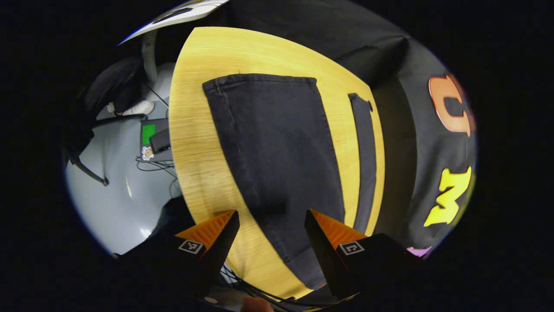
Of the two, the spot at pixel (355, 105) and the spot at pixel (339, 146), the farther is the spot at pixel (355, 105).
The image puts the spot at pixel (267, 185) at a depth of 6.6 inches.
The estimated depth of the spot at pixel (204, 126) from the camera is 5.2 inches.
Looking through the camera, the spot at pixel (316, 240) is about 4.0 inches away.
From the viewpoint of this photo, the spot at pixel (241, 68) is 6.0 inches away.
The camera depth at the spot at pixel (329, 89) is 10.7 inches.
